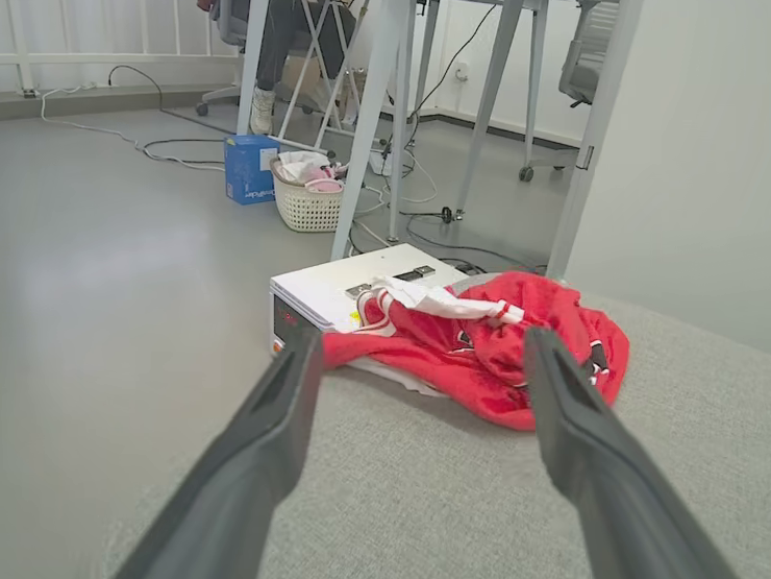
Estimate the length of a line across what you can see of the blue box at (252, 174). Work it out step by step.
True size ≈ 20.8 cm
Edges: (252, 135), (252, 202)
Size in the image = 202 − 135 = 67 px
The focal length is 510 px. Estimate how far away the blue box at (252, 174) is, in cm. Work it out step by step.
Depth = focal length × true size ÷ size in the image = 510 × 20.8 ÷ 67 = 158.3 cm
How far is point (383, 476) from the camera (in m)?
0.289
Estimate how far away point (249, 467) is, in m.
0.074
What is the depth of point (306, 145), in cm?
233.8
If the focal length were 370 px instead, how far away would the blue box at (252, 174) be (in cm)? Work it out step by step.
Depth = focal length × true size ÷ size in the image = 370 × 20.8 ÷ 67 = 114.9 cm
